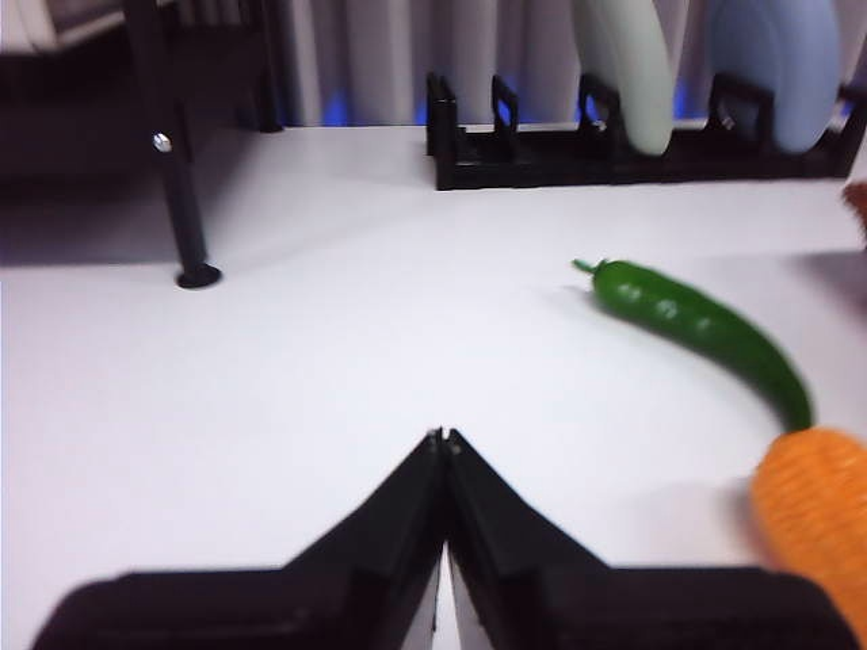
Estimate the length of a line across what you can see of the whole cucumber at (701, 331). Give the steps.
Real size ≈ 13.8 cm
Opposite edges: (597, 263), (813, 405)
Apparent size = sqrt((813 - 597)^2 + (405 - 263)^2) = 258 px
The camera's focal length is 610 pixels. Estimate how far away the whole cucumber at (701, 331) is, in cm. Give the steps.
Depth = focal length * real size / apparent size = 610 * 13.8 / 258 = 32.6 cm
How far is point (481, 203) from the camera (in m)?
0.54
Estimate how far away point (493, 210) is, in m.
0.53
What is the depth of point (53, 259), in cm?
43.1
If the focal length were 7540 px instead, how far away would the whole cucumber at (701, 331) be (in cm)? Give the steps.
Depth = focal length * real size / apparent size = 7540 * 13.8 / 258 = 403.3 cm
